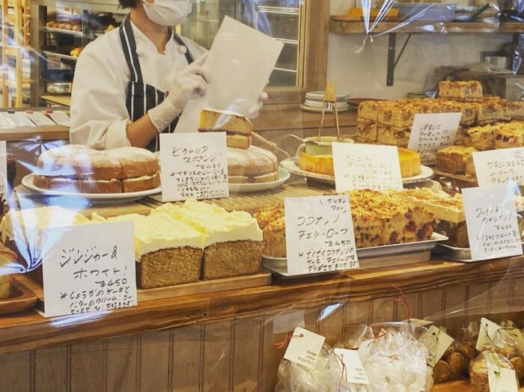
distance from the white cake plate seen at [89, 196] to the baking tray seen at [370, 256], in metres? 0.53 metres
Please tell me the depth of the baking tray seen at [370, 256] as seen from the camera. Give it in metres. 2.23 metres
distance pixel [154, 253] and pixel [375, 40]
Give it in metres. 0.80 metres
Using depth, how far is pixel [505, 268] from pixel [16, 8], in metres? 1.09 metres
